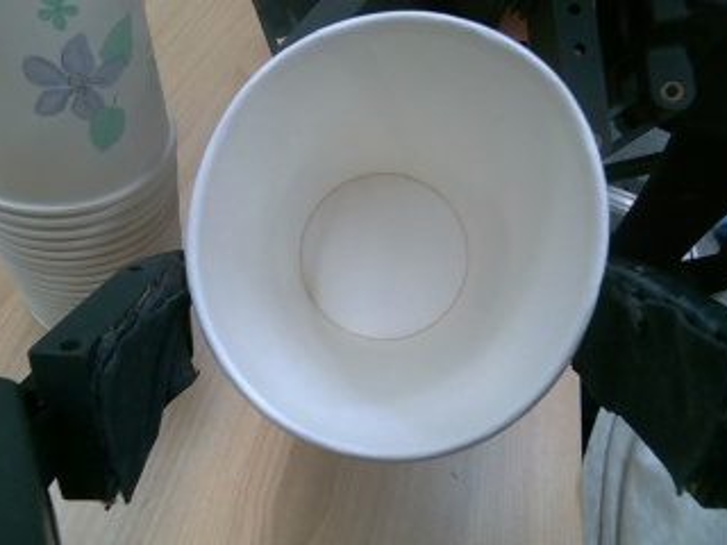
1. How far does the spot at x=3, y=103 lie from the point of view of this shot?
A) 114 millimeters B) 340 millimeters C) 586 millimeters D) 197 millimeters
A
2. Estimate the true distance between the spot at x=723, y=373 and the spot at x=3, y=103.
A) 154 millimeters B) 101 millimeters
A
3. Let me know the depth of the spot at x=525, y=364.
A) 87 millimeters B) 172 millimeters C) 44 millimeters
A
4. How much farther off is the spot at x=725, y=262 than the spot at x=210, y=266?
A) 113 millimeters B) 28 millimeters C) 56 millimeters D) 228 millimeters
D
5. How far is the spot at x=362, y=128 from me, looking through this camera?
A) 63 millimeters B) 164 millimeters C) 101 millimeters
C
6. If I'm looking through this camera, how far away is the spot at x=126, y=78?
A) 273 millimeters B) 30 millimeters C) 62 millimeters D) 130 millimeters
D
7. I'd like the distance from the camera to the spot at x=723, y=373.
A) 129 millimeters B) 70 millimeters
B
